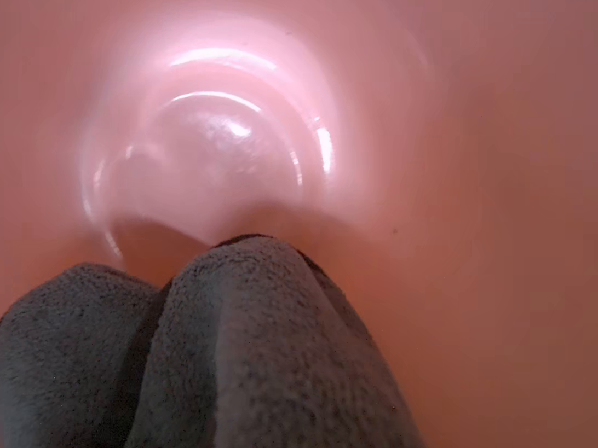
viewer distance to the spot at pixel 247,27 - 12.2 centimetres
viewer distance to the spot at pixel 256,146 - 12.8 centimetres
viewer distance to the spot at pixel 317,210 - 15.0 centimetres
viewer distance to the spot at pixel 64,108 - 10.1 centimetres
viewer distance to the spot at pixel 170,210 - 12.7 centimetres
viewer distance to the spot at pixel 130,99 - 11.6 centimetres
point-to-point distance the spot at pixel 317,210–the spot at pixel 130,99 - 8.0 centimetres
